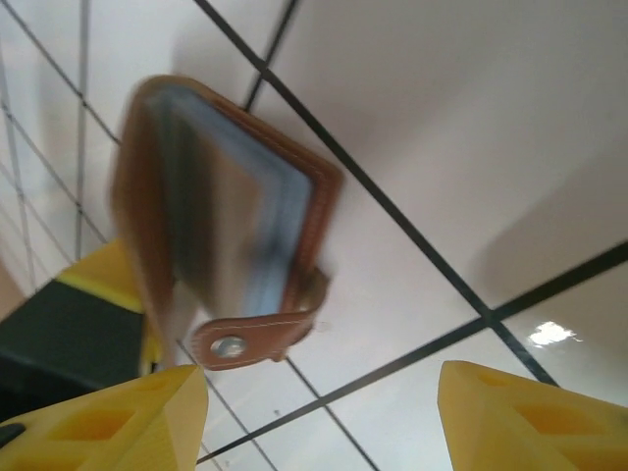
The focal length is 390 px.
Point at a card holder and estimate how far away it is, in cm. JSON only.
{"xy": [223, 205], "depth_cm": 14.4}
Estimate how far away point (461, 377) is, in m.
0.08
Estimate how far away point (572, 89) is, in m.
0.07
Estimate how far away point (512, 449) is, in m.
0.06
